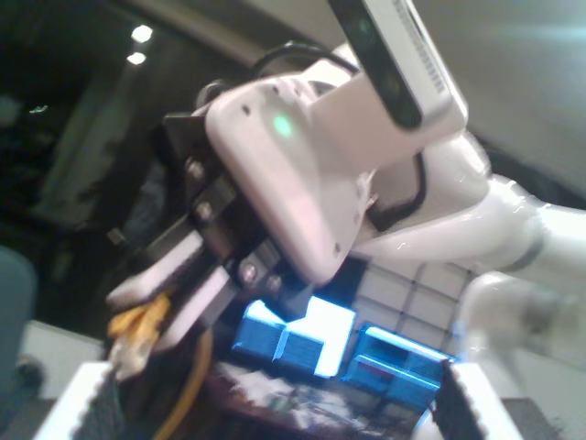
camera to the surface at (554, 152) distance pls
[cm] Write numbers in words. Two hundred thirty-two centimetres.
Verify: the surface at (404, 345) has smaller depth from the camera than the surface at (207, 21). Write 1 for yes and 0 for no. 0
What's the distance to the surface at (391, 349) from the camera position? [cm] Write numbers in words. Two hundred forty-nine centimetres.
